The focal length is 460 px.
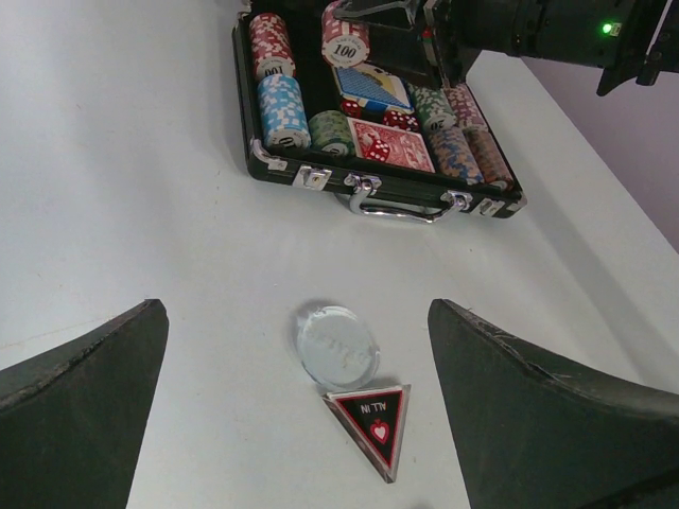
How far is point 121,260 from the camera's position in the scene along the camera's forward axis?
297 millimetres

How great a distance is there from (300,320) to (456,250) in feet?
0.645

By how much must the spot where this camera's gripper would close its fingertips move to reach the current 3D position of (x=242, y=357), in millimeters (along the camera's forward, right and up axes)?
(153, -50, -51)

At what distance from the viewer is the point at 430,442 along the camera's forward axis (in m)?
0.334

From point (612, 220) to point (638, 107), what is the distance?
228mm

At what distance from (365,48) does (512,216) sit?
26.6 cm

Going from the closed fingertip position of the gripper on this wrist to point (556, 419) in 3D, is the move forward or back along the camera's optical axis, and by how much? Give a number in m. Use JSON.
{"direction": "back", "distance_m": 0.070}

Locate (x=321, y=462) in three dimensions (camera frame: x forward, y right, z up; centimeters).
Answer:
(29.0, -1.2, -13.3)

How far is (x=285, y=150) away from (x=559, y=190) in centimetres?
42.0

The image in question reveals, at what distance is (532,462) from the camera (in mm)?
86

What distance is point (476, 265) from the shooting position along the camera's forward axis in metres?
0.462

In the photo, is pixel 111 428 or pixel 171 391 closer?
pixel 111 428

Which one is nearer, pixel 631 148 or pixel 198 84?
pixel 198 84

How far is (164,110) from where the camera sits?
1.258 ft

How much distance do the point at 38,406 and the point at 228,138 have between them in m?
0.355

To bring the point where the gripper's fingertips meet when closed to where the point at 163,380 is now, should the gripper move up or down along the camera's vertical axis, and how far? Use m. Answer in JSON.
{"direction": "down", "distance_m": 0.059}

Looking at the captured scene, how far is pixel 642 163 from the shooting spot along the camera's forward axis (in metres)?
0.750

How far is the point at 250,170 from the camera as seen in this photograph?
0.369 m

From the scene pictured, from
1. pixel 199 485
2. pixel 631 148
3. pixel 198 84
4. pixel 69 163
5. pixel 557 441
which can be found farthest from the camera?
pixel 631 148

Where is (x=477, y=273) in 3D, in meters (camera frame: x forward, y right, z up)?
(0.458, 0.134, -0.018)

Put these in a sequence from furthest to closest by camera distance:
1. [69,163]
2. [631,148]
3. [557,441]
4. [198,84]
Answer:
1. [631,148]
2. [198,84]
3. [69,163]
4. [557,441]

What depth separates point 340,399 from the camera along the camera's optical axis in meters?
0.311

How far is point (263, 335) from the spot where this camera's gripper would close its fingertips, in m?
0.177

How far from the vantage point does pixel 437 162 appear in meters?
0.475

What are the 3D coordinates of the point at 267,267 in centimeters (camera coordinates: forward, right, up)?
(34.8, -5.6, -1.0)

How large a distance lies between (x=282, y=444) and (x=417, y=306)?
0.170 meters

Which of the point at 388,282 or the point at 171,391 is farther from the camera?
the point at 388,282
